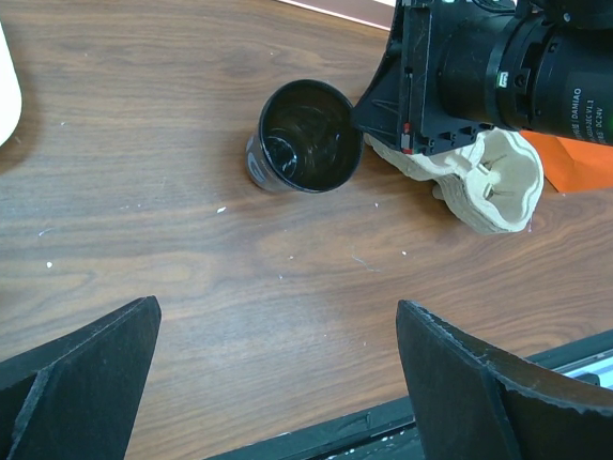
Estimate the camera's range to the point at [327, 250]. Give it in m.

0.439 meters

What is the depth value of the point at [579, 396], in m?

0.069 meters

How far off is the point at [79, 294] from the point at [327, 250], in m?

0.235 meters

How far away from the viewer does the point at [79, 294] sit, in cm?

34.2 centimeters

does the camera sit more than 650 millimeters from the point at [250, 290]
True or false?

false

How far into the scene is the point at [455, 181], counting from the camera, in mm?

433 millimeters

